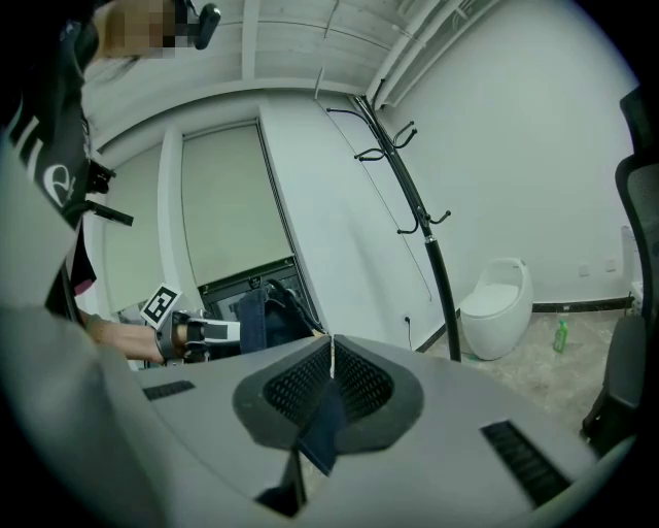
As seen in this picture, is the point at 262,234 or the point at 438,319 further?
the point at 438,319

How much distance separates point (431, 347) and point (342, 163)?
1.823 m

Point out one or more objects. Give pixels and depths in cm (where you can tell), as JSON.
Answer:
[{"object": "stand", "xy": [417, 222], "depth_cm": 56.7}, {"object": "held cloth", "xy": [252, 321]}]

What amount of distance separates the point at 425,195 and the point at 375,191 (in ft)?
2.353

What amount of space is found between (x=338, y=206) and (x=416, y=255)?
0.818m

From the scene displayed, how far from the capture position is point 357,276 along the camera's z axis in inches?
42.38

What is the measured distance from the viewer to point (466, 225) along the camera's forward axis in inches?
50.03

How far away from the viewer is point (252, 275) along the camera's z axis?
42.90 inches

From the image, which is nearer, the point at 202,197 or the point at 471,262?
the point at 202,197

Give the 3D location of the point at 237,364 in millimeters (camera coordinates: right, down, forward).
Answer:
(-48, 53, 64)

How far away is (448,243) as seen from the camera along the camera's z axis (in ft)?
4.930

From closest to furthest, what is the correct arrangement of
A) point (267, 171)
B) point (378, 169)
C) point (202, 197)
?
1. point (202, 197)
2. point (267, 171)
3. point (378, 169)

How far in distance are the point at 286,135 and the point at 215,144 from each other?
0.687 meters

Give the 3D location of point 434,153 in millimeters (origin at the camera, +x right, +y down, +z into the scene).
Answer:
(1091, -1141, 1272)

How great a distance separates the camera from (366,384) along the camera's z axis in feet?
0.229

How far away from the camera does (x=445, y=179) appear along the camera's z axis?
1.301 metres

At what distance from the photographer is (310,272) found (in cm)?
97.3

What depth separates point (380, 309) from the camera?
1.100 m
